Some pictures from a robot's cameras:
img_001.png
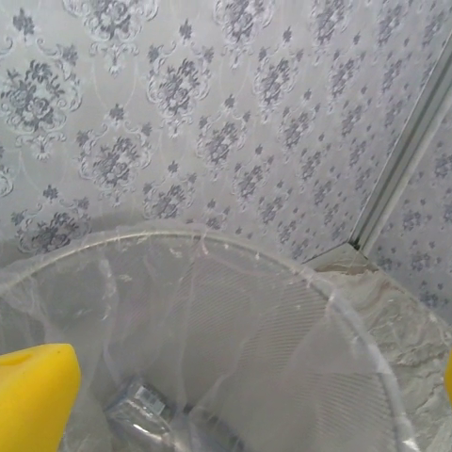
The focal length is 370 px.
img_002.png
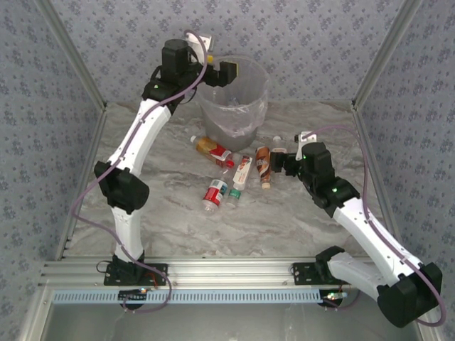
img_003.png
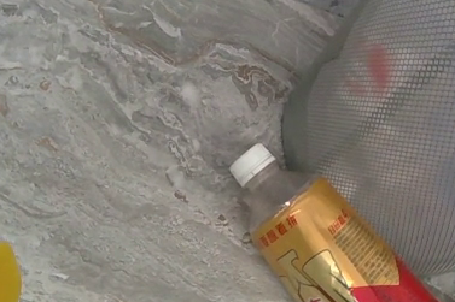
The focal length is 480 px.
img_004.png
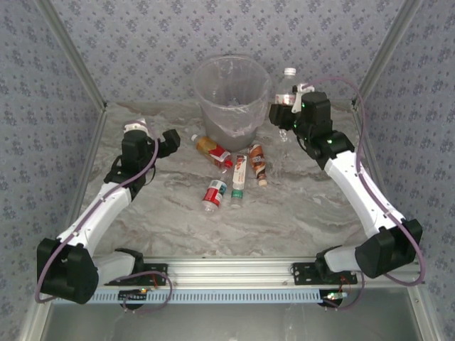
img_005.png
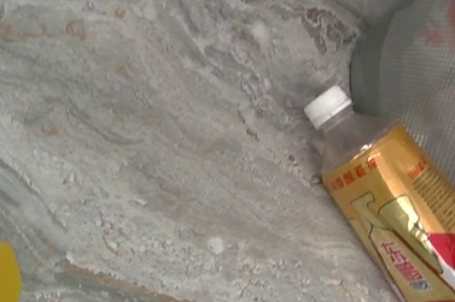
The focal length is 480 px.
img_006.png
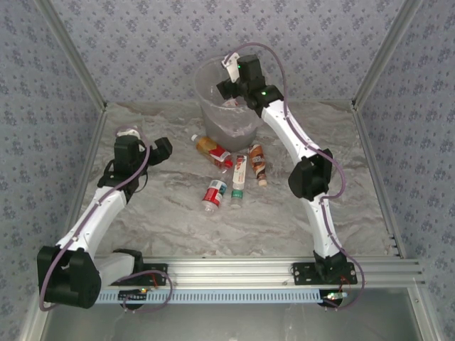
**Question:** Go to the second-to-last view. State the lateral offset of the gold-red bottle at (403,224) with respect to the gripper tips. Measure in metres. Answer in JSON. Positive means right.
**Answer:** {"right_m": 0.092}

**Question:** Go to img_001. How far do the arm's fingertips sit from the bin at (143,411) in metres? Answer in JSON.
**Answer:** {"answer_m": 0.327}

